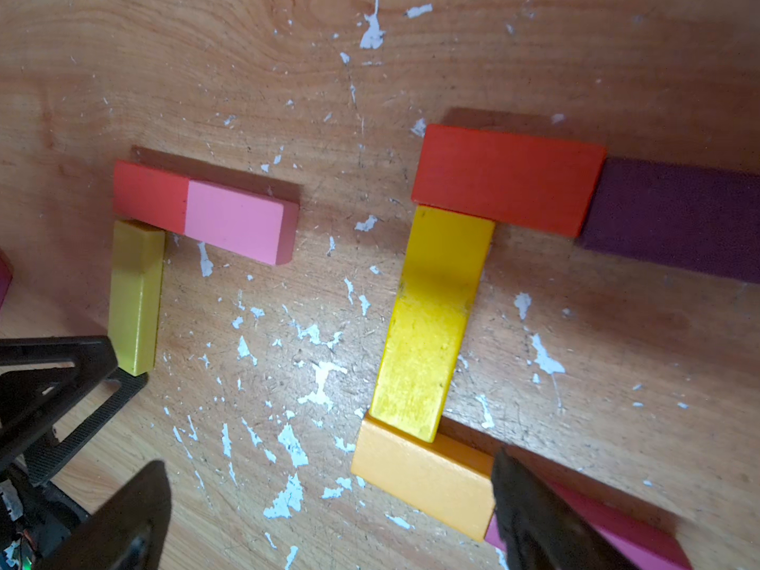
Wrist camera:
Were the wrist camera rolled upside down about its lens axis, would the purple block at (x=754, y=228) show up to the left or right of the yellow bar at (x=450, y=239)?
A. left
B. right

A. left

From the camera's view, can you rule out the purple block at (x=754, y=228) being to the right of the red block at (x=507, y=177)?
A. no
B. yes

A. no

Suppose I mirror this picture across its horizontal axis. Would the red block at (x=507, y=177) then appear on the right or left?
A. right
B. left

A. right

